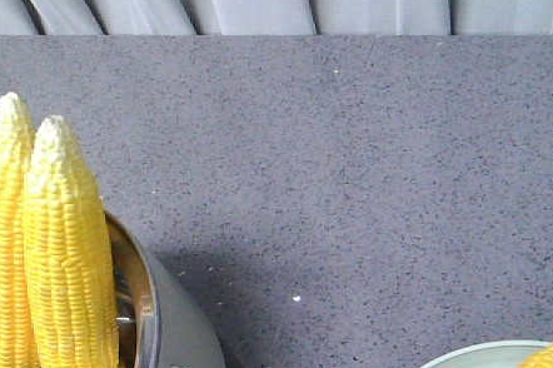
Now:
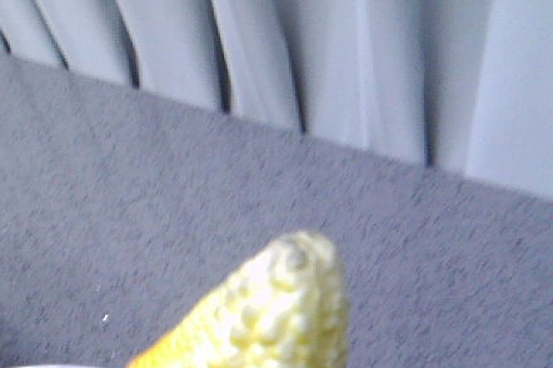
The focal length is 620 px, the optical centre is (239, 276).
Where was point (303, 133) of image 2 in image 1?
[107, 33]
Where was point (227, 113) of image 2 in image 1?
[44, 33]
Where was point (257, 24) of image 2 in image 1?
out of view
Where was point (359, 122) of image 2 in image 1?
[142, 12]
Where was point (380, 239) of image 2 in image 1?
[177, 94]
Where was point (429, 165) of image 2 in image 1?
[200, 32]
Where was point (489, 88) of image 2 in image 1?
out of view
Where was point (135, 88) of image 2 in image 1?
out of view
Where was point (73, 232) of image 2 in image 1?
out of view
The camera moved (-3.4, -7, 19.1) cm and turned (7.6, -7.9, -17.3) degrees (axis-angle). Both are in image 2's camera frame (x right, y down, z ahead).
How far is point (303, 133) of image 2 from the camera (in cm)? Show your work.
Match in image 1: (107, 33)
Lens distortion: small
With the camera's turn undone = (107, 33) rotated by (-7.6, 7.9, 17.3) degrees = (258, 111)
Parallax in x = 258 − 303 = -45 px
Pixels from centre = 258 − 239 = 19 px
Depth = (focal length × move right − pixels from centre × move ahead) ÷ parallax = (620 × (-3.4) − 19 × 19.1) ÷ (-45) = (-2108 − 362.9) ÷ (-45) = -2470.9 ÷ (-45) = 54.9 cm
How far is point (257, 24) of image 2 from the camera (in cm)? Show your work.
Match in image 1: out of view, so can't triangulate
Depth ≈ 48.6 cm
